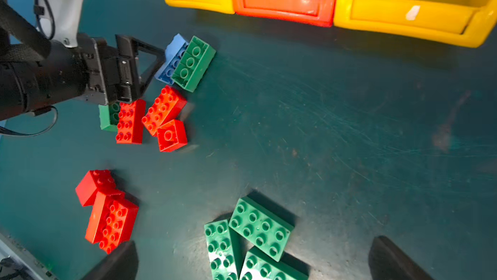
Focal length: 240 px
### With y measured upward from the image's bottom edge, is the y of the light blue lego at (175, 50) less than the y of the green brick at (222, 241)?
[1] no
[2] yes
[1] no

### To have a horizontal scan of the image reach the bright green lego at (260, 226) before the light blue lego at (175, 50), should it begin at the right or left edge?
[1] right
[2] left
[1] right

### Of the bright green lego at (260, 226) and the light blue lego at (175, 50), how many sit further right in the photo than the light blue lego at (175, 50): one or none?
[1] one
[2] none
[1] one

